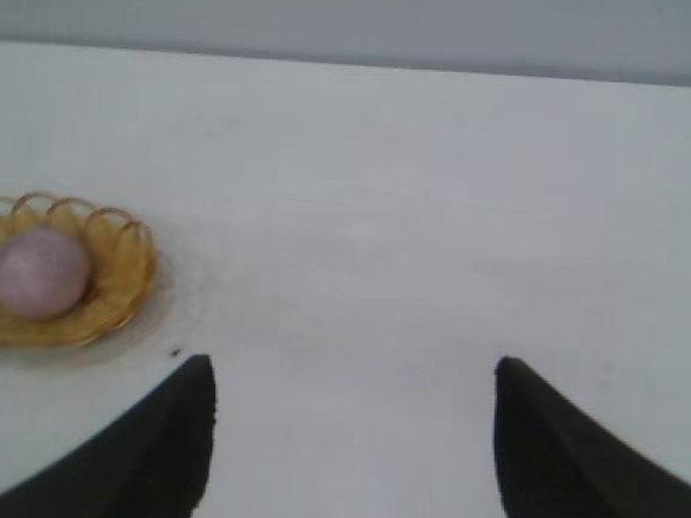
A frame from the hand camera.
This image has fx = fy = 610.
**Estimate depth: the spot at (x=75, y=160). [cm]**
52.2

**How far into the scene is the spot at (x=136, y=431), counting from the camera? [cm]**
9.1

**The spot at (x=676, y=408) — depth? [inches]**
13.6

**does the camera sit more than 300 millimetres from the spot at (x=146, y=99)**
yes

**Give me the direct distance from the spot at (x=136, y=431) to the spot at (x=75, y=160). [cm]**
48.7

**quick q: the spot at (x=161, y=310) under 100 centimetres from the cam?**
yes

